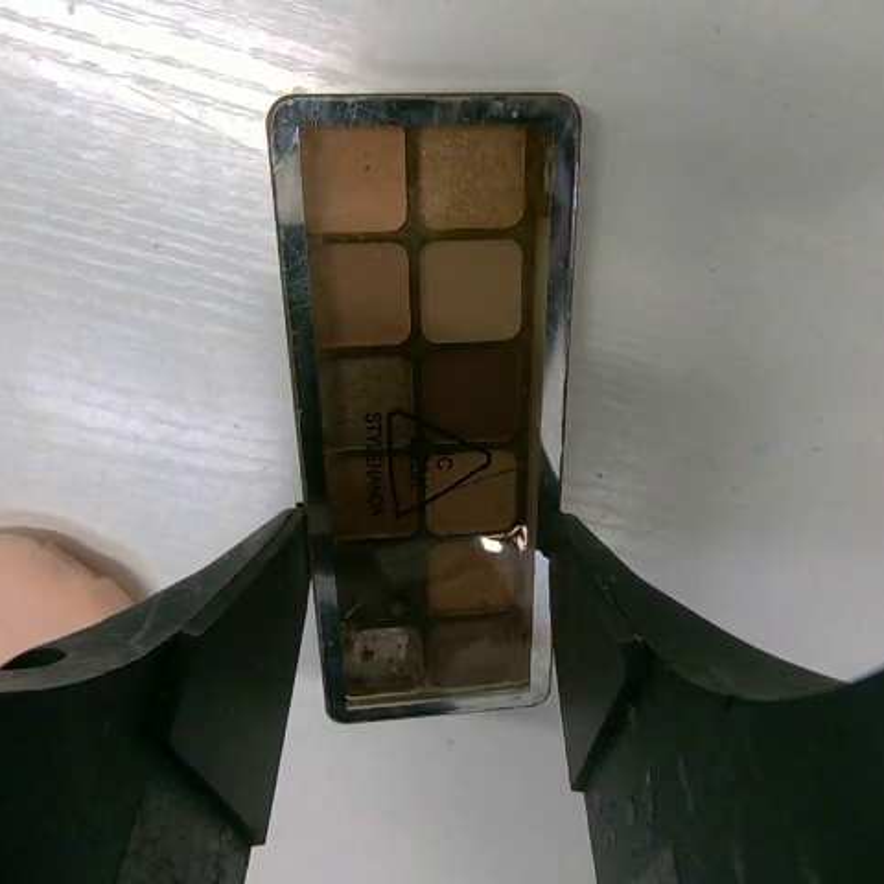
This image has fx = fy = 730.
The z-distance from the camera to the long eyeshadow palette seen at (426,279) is 5 in.
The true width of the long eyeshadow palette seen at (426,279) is 2 in.
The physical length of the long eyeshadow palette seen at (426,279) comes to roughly 5 in.
